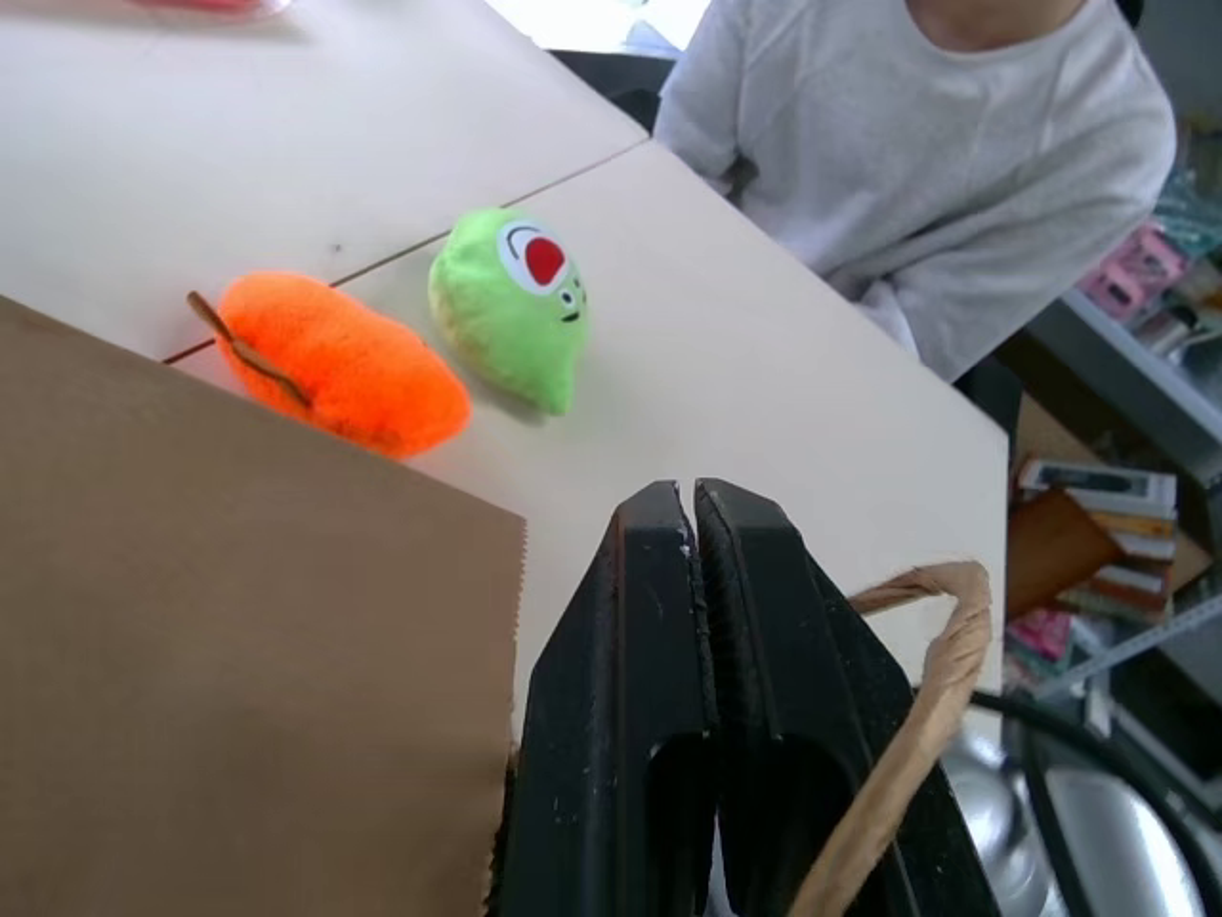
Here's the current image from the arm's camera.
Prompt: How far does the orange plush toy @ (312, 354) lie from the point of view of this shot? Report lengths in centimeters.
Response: 24.6

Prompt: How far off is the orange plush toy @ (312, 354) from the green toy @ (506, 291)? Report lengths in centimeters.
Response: 9.2

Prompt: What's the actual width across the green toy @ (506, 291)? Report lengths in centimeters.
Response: 7.2

